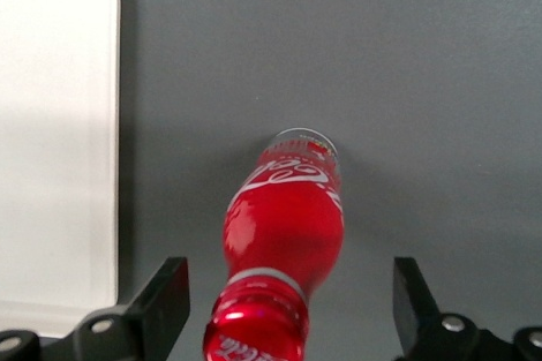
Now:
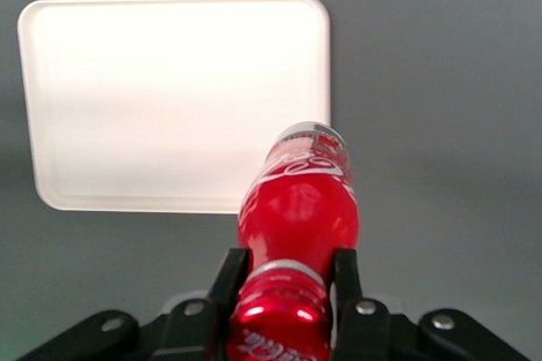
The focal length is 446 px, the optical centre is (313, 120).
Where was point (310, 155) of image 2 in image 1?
moved
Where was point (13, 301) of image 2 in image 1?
out of view
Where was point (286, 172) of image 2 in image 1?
moved
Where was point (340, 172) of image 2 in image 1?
moved
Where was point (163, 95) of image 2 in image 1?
out of view
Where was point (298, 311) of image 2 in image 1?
moved
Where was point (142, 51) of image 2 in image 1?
out of view
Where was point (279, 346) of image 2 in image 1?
moved
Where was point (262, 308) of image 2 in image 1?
moved
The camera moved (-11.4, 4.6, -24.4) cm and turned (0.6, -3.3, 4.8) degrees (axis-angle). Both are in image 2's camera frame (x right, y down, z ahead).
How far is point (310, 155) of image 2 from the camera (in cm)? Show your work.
Same point in image 1: it moved, so can't triangulate
Estimated depth ≈ 20.6 cm
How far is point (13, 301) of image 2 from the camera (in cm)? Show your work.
Same point in image 1: out of view, so can't triangulate
Estimated depth ≈ 61.2 cm
